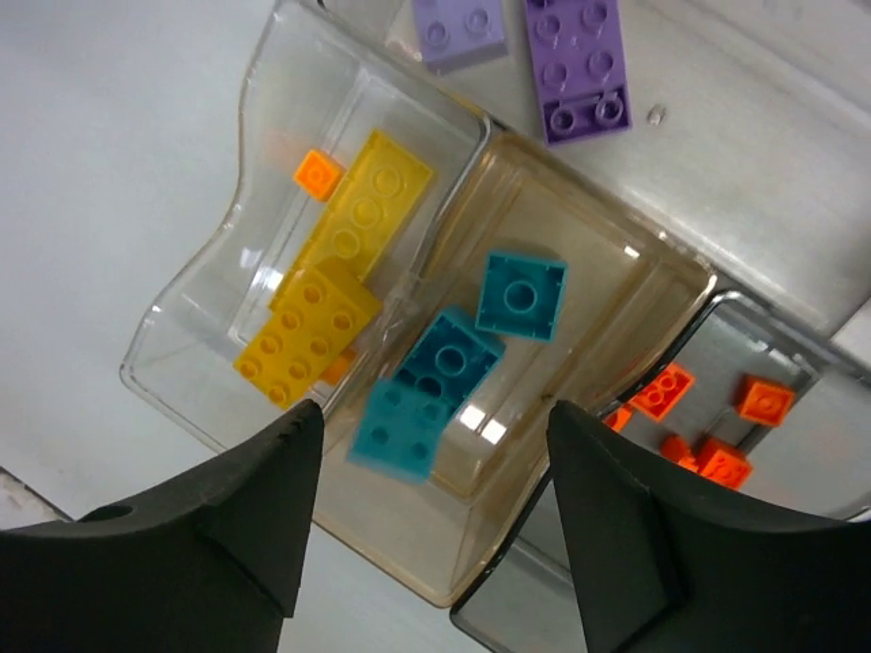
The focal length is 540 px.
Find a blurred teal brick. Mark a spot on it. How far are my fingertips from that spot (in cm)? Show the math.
Where the fingertips would meet: at (435, 414), depth ≈ 14.9 cm
Blurred teal brick: at (399, 429), depth ≈ 23.1 cm
Forward = object depth − fingertip depth = 23.1 − 14.9 = 8.2 cm
Right of the fingertips ≈ -1.6 cm
Down from the fingertips ≈ 1.9 cm
Distance = √(forward² + right² + down²) = √(8.2² + (-1.6)² + 1.9²) = 8.6 cm
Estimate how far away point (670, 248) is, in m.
0.166
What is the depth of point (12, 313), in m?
0.298
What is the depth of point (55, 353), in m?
0.298
